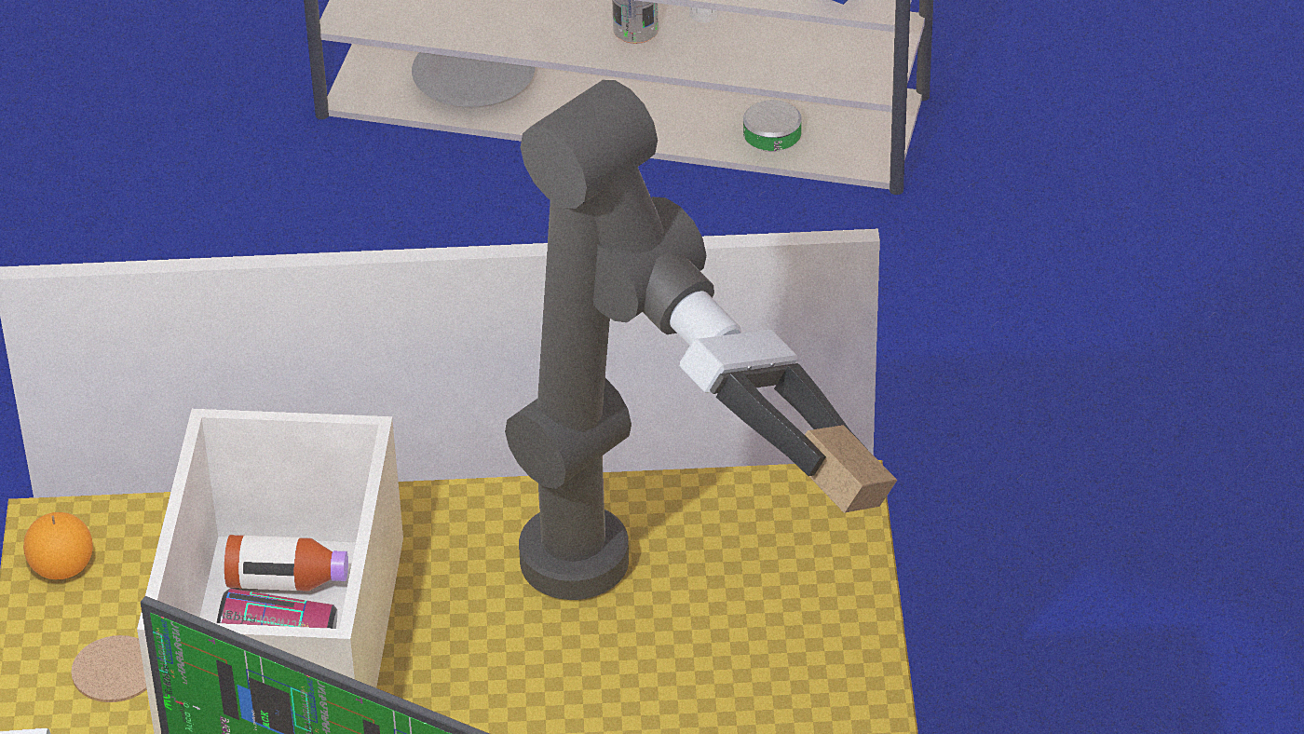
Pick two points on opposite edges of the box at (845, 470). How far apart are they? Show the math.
Physical size ≈ 9.3 cm
Edges: (807, 431), (880, 506)
Apparent size = √((880 − 807)² + (506 − 431)²) = 105 px
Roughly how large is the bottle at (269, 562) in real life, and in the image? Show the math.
Physical size ≈ 12.3 cm
Edges: (224, 560), (348, 566)
Apparent size = √((348 − 224)² + (566 − 560)²) = 124 px
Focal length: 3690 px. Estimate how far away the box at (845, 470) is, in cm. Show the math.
Distance = focal length × physical size ÷ apparent size = 3690 × 9.3 ÷ 105 = 326.8 cm
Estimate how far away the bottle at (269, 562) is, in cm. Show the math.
Distance = focal length × physical size ÷ apparent size = 3690 × 12.3 ÷ 124 = 366.0 cm
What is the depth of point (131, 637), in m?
3.650
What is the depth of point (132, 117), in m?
5.457
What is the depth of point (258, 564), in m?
3.661
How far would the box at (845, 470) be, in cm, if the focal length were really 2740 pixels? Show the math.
Distance = focal length × physical size ÷ apparent size = 2740 × 9.3 ÷ 105 = 242.7 cm
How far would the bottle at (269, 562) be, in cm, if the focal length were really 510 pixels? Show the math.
Distance = focal length × physical size ÷ apparent size = 510 × 12.3 ÷ 124 = 50.6 cm
